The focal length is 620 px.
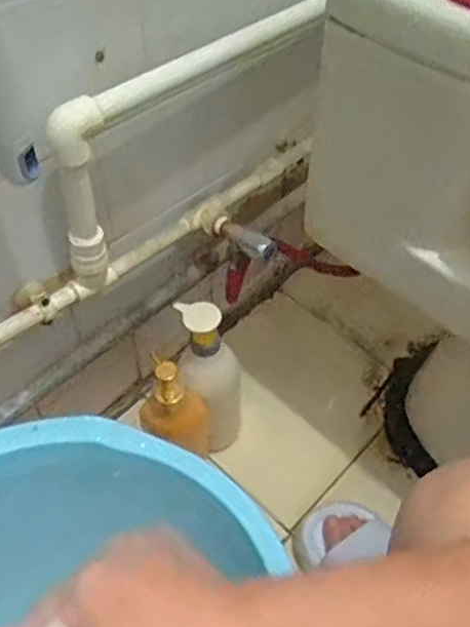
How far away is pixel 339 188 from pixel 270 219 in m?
0.320

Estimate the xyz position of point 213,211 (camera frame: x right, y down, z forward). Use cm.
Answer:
(-2.5, -12.8, 77.8)

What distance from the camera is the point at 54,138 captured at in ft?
1.834

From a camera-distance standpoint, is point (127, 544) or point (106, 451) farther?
point (106, 451)

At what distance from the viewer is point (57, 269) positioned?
0.706m

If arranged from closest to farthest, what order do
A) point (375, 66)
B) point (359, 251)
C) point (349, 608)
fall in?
point (349, 608) → point (375, 66) → point (359, 251)

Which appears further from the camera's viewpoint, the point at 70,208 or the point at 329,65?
the point at 70,208

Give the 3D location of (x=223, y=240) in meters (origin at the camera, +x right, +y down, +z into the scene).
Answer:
(-0.013, -0.091, 0.770)

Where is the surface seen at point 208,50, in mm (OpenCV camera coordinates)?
(-22, -224, 520)

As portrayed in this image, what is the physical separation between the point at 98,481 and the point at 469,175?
0.400 meters

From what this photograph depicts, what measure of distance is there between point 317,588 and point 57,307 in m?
0.459

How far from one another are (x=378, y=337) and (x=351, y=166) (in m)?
0.495

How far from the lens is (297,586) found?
323 mm

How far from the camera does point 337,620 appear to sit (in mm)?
308

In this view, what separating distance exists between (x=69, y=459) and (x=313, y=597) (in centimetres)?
28.0

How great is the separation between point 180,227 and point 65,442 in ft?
1.078

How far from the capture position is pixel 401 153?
0.554 m

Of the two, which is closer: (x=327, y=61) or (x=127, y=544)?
(x=127, y=544)

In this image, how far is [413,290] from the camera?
617mm

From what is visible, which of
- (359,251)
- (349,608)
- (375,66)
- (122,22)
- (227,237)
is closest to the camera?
(349,608)

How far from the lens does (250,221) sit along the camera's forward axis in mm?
972

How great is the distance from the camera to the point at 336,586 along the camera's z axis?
32.0 cm

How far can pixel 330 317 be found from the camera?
1093 millimetres
